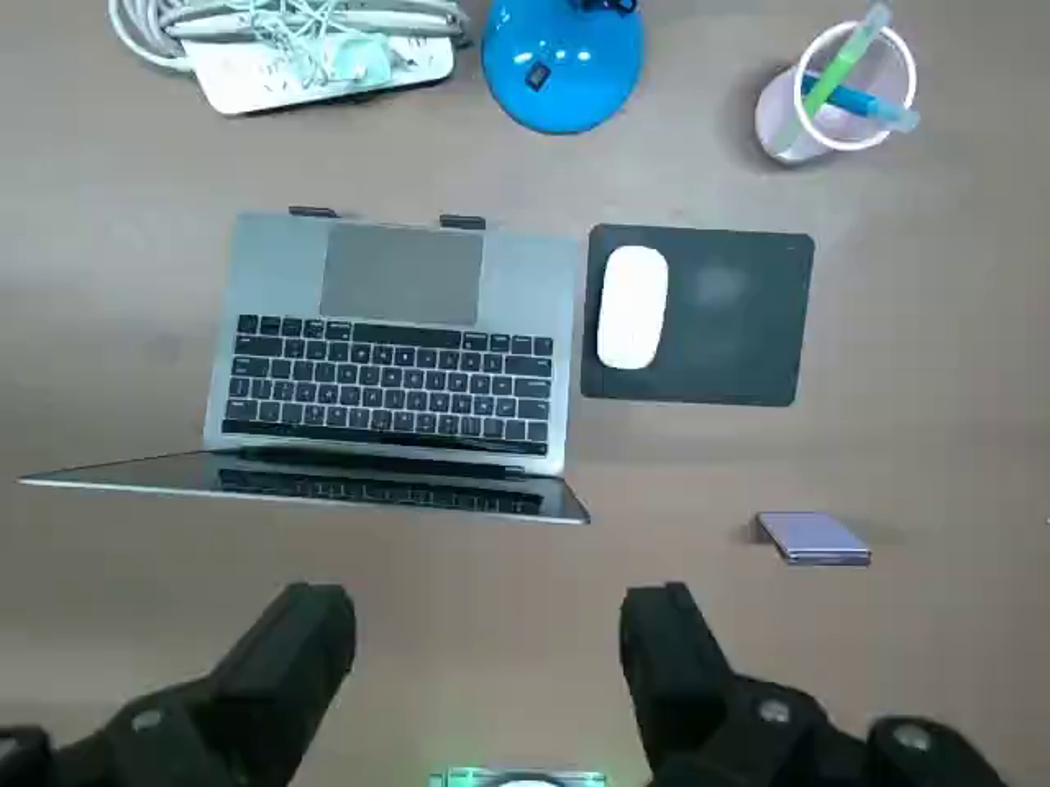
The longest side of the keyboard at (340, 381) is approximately two hundred seventy millimetres.
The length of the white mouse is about one hundred ten millimetres.
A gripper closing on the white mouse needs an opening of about fifty-eight millimetres.
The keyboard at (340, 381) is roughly one hundred millimetres across.
